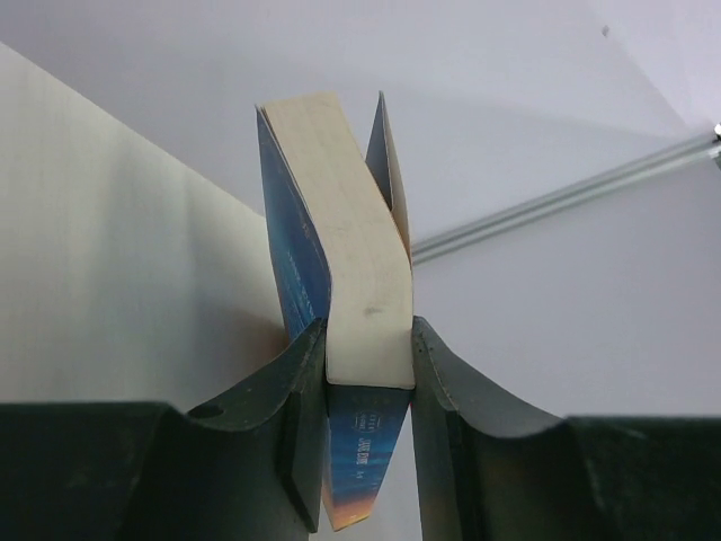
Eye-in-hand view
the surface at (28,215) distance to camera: 17.9 cm
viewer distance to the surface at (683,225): 74.8 cm
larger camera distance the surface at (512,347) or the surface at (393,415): the surface at (512,347)
